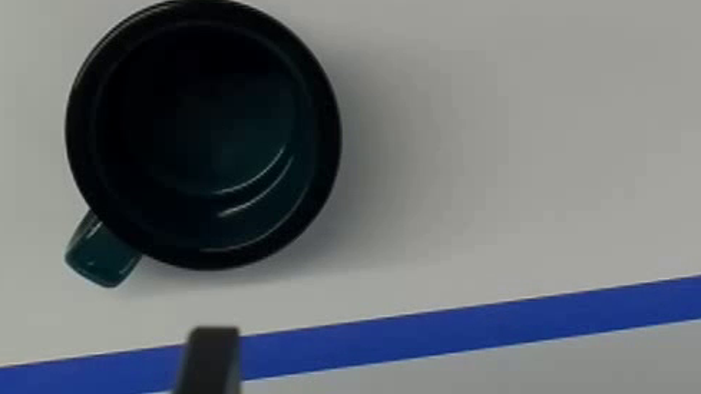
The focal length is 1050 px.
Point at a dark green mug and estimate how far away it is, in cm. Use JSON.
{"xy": [202, 111], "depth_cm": 47.0}
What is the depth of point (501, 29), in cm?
48.5
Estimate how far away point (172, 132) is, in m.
0.472
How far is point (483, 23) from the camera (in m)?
0.484
